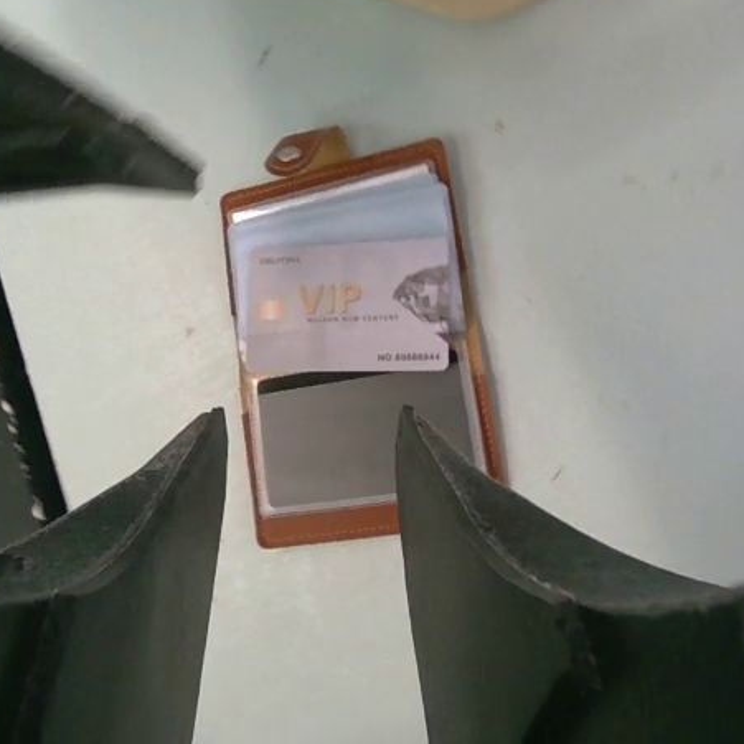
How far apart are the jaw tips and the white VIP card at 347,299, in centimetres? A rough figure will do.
15 cm.
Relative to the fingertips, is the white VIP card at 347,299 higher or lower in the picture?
Higher.
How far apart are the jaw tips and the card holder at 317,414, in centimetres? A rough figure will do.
15 cm.
